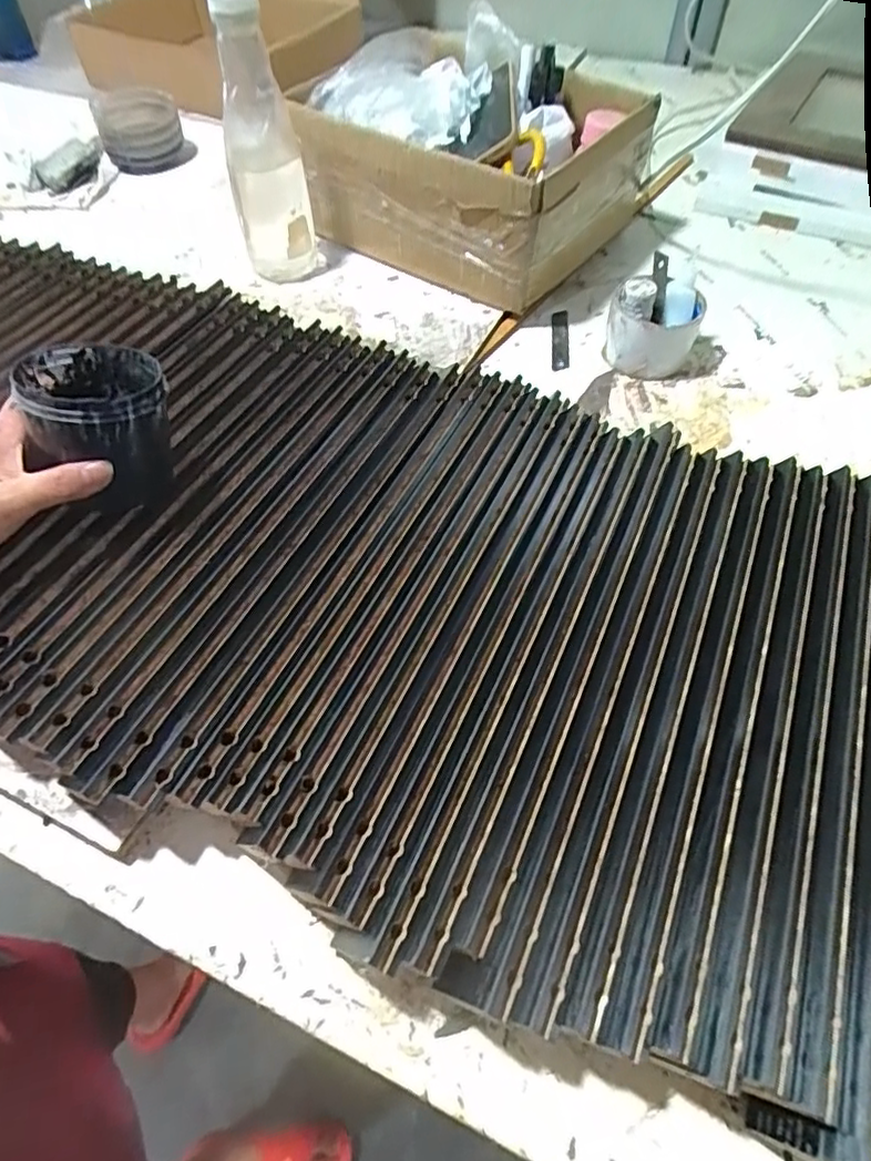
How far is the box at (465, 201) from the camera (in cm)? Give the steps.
Edges: (295, 131), (660, 99)
True size ~ 38.0 cm
Size in pixels = sqrt((660 - 295)**2 + (131 - 99)**2) = 366 px
Focal length ~ 630 px
Distance from the camera = focal length * true size / size in pixels = 630 * 38.0 / 366 = 65.4 cm
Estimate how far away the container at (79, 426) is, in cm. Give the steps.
Edges: (92, 343), (93, 509)
True size ~ 10.8 cm
Size in pixels = sqrt((93 - 92)**2 + (509 - 343)**2) = 166 px
Distance from the camera = focal length * true size / size in pixels = 630 * 10.8 / 166 = 41.0 cm
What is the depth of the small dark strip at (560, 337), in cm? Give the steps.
Edges: (559, 311), (560, 371)
True size ~ 6.0 cm
Size in pixels = sqrt((560 - 559)**2 + (371 - 311)**2) = 60 px
Distance from the camera = focal length * true size / size in pixels = 630 * 6.0 / 60 = 63.0 cm
